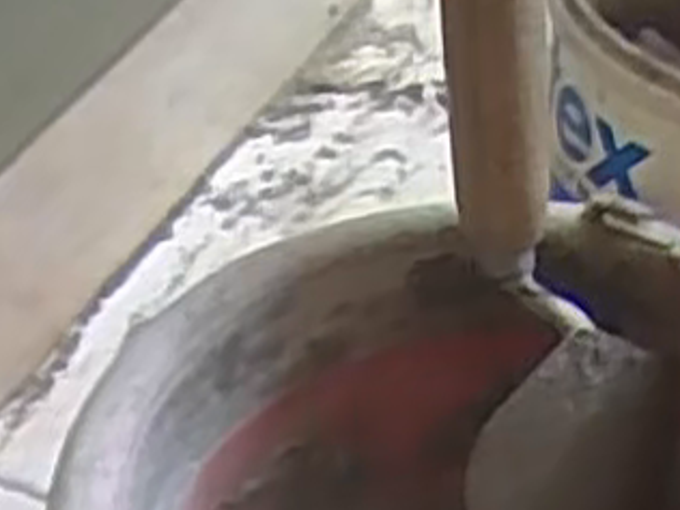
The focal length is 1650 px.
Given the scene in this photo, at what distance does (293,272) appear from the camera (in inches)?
20.30

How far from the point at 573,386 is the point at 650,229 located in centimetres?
6.1

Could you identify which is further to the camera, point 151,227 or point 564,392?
point 151,227

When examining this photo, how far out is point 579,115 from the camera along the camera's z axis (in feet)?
1.924

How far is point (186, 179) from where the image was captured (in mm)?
814

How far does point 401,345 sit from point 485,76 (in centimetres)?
9.8

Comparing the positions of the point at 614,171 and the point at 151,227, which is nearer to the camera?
the point at 614,171

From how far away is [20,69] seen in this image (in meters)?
0.949

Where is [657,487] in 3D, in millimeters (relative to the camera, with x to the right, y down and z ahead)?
(105, 77, 538)

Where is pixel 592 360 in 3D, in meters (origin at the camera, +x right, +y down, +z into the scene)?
(0.079, 0.033, 0.509)

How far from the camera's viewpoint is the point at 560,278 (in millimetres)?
532

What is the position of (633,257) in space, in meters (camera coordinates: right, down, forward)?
(0.095, 0.001, 0.529)

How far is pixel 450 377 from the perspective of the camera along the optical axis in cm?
56.5

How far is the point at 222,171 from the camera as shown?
2.583ft

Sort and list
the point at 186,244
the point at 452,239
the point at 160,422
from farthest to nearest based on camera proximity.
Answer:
the point at 186,244
the point at 452,239
the point at 160,422

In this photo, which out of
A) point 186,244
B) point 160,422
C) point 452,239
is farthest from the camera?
point 186,244

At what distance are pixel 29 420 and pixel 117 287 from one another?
0.078m

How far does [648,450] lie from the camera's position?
53.1 cm

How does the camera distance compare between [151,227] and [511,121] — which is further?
[151,227]

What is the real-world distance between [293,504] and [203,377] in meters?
0.069

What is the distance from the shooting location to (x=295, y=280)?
51.8 cm

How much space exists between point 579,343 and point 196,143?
14.15 inches

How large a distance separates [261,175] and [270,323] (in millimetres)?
277
